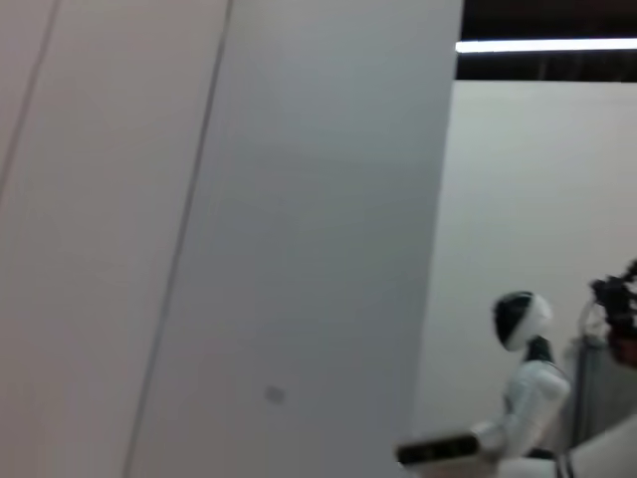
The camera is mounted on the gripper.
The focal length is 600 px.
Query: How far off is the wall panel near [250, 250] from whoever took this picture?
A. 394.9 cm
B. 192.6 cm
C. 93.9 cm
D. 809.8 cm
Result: C
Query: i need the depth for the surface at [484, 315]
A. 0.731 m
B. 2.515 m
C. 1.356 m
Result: B
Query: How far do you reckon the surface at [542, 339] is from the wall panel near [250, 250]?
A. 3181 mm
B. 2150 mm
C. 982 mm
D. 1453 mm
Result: D
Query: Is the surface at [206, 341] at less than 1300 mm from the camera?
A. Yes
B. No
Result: A
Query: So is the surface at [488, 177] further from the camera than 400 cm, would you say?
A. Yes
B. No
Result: B
